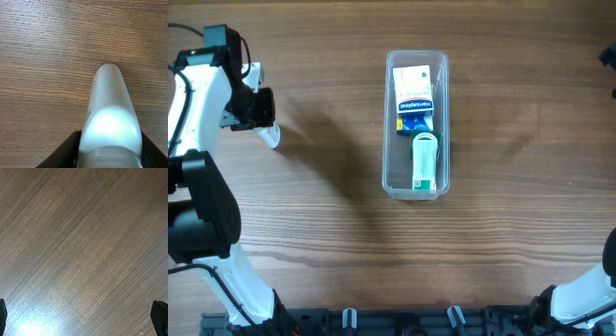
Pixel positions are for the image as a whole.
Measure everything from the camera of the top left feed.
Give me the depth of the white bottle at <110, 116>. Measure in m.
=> 0.073 m
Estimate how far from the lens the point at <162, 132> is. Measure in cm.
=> 17.3 cm
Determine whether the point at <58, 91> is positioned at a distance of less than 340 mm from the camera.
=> Yes
